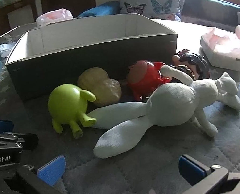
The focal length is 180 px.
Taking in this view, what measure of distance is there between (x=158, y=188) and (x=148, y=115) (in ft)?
0.257

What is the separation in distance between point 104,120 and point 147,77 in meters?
0.078

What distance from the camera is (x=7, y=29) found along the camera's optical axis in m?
2.413

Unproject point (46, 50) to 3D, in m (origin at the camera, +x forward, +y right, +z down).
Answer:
(0.392, -0.179, -0.118)

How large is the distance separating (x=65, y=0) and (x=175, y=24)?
2.199m

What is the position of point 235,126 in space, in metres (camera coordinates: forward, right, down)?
(0.198, 0.157, 0.036)

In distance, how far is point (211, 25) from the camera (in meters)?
1.596

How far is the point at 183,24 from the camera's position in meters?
0.574

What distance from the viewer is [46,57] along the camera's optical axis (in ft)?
0.734

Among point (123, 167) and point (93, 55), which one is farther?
point (93, 55)

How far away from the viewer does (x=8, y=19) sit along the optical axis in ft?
7.567

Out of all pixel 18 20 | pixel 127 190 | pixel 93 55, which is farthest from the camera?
pixel 18 20

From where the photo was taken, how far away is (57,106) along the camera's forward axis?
0.189 metres

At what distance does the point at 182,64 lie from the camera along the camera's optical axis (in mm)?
244

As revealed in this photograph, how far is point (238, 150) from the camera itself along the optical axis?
0.167m

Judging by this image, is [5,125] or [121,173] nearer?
[121,173]

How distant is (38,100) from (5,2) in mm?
2900

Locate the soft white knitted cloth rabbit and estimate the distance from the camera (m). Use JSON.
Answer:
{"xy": [171, 101], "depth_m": 0.177}
